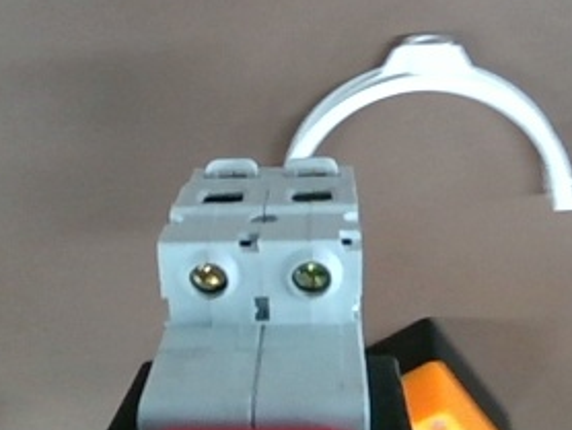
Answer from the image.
Query: What's the z-distance of pixel x=25, y=237 from the camera, in millimeters?
Result: 381 mm.
Query: Need depth of pixel x=453, y=186 from the camera. (in millimeters)
Result: 350 mm.
Query: What's the distance between pixel x=237, y=75 and pixel x=25, y=237, in millimeters?
Result: 132 mm.
Query: does the camera sit more than 800 mm from pixel x=70, y=163
Return a boolean.
Result: False
Query: Estimate depth: pixel x=237, y=75. (in millimeters)
Result: 332 mm.
Query: How far back from the lens is pixel x=46, y=68, in millimeters?
Result: 337 mm.
